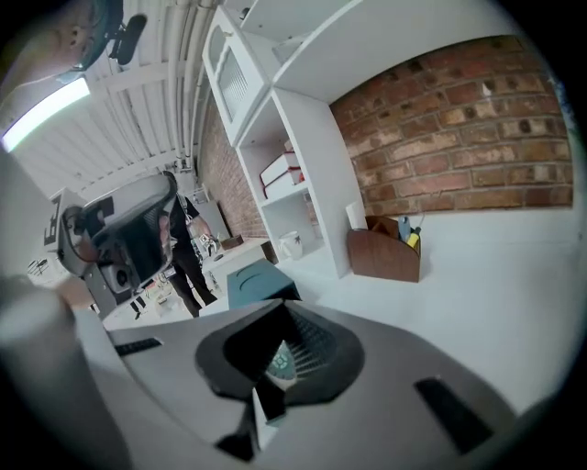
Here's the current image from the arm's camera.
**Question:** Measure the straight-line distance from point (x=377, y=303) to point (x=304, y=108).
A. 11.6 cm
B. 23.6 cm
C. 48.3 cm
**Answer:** C. 48.3 cm

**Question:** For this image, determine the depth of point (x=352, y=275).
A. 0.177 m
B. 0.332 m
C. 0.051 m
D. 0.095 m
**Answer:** B. 0.332 m

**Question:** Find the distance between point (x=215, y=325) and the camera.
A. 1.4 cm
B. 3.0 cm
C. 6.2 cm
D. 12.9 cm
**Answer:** C. 6.2 cm

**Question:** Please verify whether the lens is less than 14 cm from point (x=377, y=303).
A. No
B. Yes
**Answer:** A. No

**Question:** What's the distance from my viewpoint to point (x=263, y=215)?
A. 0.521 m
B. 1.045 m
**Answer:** A. 0.521 m

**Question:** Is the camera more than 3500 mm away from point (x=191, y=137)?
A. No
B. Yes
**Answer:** A. No

